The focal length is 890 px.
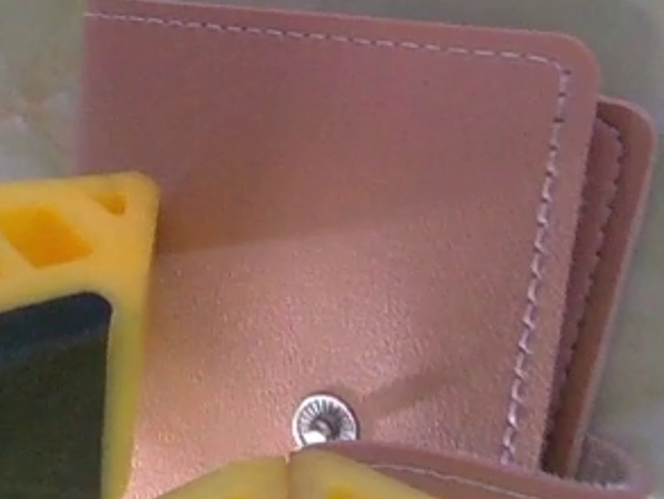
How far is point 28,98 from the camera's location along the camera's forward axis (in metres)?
0.147

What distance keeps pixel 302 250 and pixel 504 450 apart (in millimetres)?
34

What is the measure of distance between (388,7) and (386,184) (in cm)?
2.6

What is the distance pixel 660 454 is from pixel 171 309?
0.065 metres

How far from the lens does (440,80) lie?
0.103 metres

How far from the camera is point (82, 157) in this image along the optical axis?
0.127 m

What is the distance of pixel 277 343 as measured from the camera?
11.7 centimetres

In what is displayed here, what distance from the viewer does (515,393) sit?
10.5cm

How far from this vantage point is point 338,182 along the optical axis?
0.110 m

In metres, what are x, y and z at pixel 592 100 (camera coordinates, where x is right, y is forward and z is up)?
(0.029, 0.098, 0.016)

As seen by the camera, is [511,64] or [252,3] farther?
[252,3]

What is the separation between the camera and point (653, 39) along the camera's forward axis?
0.103 meters

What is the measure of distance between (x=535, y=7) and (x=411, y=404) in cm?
5.1

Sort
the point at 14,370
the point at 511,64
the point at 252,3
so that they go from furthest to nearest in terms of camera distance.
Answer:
1. the point at 252,3
2. the point at 511,64
3. the point at 14,370

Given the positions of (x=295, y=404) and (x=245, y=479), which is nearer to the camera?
(x=245, y=479)

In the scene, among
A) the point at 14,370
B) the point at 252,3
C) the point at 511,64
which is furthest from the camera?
the point at 252,3

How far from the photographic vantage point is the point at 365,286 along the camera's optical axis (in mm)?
111

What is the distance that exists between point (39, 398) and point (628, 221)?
0.068 metres

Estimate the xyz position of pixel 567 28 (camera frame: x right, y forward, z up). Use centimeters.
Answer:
(2.9, 10.7, 2.7)

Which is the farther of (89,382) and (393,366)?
(393,366)

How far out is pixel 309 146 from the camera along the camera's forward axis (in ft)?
0.364

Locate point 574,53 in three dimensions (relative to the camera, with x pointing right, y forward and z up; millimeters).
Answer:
(27, 98, 22)
